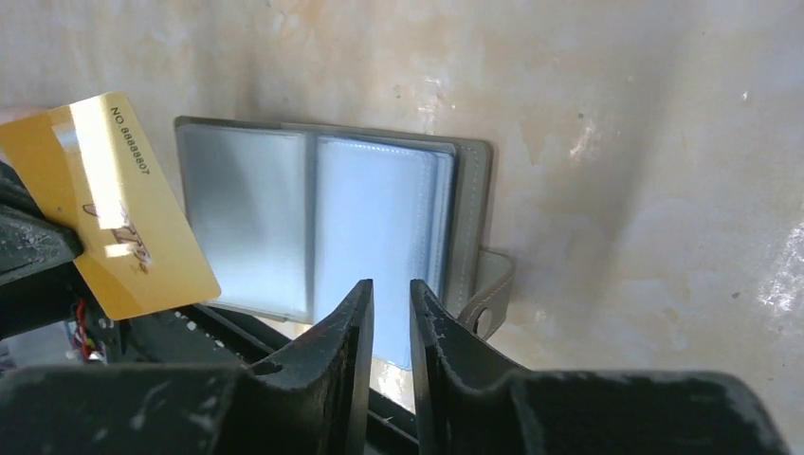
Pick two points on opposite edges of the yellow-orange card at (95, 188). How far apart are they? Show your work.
Real size ~ 8.5 cm
Endpoints: (56, 108), (155, 311)
Size in pixels = sqrt((155 - 56)**2 + (311 - 108)**2) = 226 px
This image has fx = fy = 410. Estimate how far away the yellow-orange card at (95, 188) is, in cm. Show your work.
Depth = focal length * real size / size in pixels = 410 * 8.5 / 226 = 15.4 cm
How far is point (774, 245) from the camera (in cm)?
11.2
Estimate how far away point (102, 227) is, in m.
0.159
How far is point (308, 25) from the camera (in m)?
0.184
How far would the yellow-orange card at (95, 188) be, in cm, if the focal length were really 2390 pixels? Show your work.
Depth = focal length * real size / size in pixels = 2390 * 8.5 / 226 = 89.9 cm
